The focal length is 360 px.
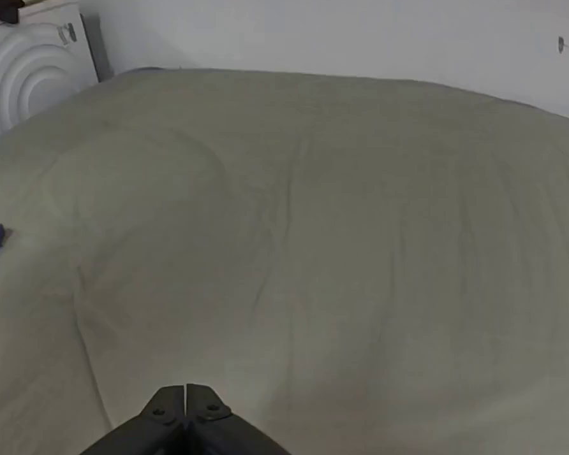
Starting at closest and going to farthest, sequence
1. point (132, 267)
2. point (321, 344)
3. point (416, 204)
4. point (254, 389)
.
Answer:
point (254, 389)
point (321, 344)
point (132, 267)
point (416, 204)

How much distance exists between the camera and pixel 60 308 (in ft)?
0.99

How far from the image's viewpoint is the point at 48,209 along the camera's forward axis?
44.0 centimetres

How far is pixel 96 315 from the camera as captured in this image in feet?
0.98

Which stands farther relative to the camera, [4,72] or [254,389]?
[4,72]

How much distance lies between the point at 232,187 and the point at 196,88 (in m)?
0.53

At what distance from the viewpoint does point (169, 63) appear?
4.013 ft

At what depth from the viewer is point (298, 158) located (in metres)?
0.53

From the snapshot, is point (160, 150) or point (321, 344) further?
point (160, 150)

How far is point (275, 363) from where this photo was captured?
0.27 m

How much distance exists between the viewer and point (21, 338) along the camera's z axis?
0.887 ft

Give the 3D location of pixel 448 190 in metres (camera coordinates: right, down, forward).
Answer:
(0.223, -0.048, 0.465)

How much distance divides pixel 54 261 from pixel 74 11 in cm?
117.7

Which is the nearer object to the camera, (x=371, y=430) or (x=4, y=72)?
(x=371, y=430)

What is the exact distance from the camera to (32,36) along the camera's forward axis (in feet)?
2.87

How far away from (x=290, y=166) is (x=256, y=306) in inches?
9.92

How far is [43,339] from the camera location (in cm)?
27.2

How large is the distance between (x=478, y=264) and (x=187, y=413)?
1.169ft

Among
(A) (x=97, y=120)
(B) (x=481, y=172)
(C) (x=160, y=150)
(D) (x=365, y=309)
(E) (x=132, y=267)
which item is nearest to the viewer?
(D) (x=365, y=309)

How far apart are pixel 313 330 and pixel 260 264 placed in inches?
3.65

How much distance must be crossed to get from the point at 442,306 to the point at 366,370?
10.1cm

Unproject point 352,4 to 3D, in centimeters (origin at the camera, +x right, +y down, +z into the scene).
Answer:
(23.0, -62.7, 91.9)

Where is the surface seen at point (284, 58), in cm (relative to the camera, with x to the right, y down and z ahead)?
(2.3, -53.1, 108.0)
